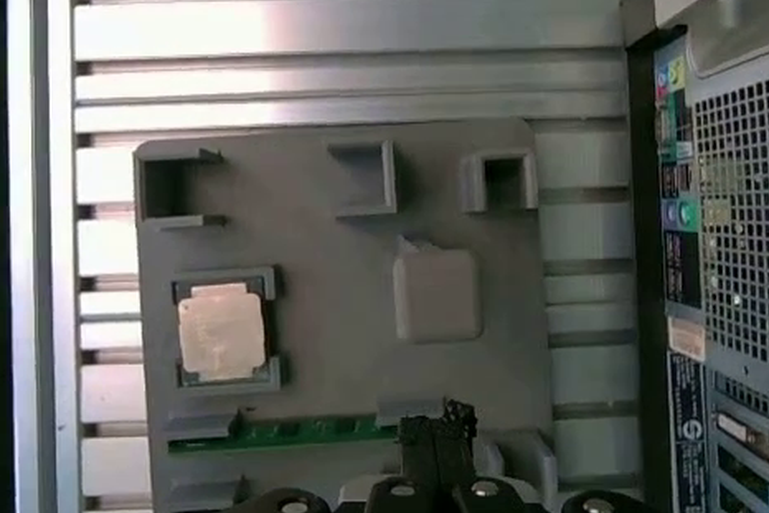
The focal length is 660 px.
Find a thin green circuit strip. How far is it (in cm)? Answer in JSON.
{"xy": [344, 428], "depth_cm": 33.6}
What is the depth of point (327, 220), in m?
0.354
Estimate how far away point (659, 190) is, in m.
0.345
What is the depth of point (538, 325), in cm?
35.6
